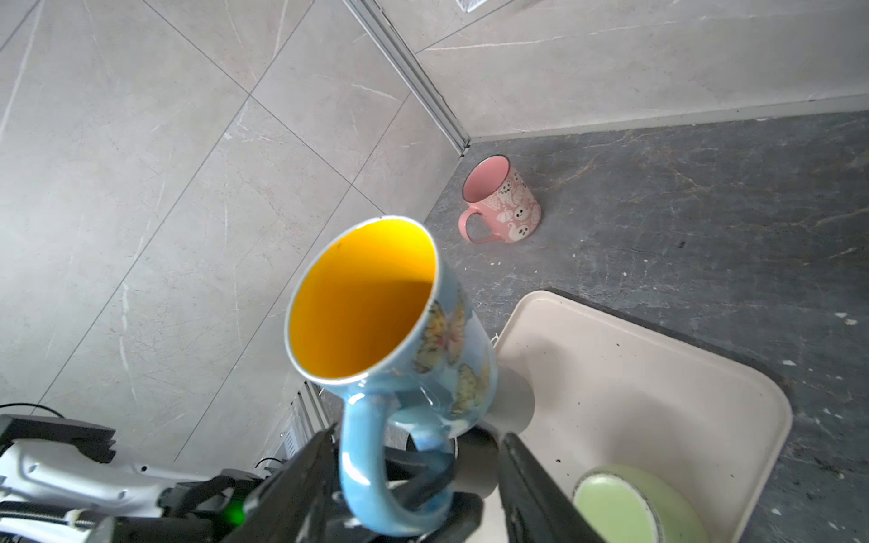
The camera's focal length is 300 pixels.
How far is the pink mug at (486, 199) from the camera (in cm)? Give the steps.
True size ≈ 13.4 cm
Edge pixels: (469, 173), (515, 242)
Size in the image = √((515 − 469)² + (242 − 173)²) = 83 px
Depth = focal length × true size / size in the image = 300 × 13.4 / 83 = 48.4 cm
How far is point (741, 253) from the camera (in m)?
0.32
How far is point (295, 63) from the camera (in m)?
0.61
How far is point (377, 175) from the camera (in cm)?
76.0
